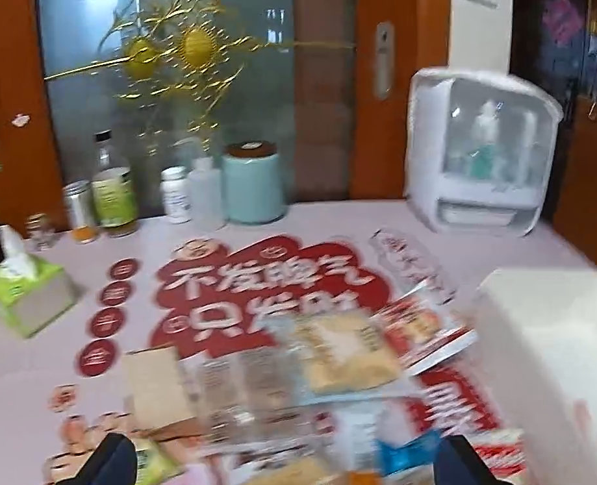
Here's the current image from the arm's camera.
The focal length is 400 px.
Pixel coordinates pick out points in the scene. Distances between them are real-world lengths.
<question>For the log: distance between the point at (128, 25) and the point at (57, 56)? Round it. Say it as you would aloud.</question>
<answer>Six inches.</answer>
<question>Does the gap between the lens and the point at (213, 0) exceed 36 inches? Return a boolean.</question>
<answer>False</answer>
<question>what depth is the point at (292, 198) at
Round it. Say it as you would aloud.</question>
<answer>Thirty-four inches.</answer>
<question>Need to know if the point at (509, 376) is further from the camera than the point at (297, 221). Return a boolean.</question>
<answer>False</answer>
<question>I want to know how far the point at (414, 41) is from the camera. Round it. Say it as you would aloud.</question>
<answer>Twenty-eight inches.</answer>
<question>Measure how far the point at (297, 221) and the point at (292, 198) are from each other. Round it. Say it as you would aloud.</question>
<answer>Six inches.</answer>
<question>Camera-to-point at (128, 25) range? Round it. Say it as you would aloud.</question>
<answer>Twenty-five inches.</answer>
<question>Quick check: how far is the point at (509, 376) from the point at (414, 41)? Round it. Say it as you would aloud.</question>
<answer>Twenty-five inches.</answer>
